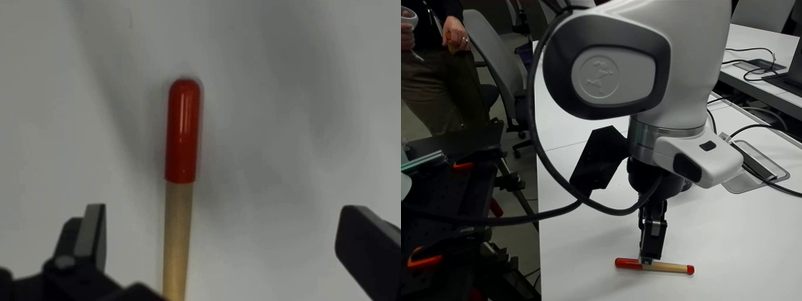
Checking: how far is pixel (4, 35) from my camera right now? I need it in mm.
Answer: Around 211 millimeters
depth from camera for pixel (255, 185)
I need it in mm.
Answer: Around 218 millimeters
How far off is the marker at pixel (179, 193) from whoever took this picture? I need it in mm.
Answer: Around 207 millimeters
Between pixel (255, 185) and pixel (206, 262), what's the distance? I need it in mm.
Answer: Around 50 millimeters
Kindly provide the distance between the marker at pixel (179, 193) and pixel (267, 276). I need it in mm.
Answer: Around 67 millimeters
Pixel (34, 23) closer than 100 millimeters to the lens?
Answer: No
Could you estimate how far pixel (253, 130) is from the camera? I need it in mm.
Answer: Around 213 millimeters
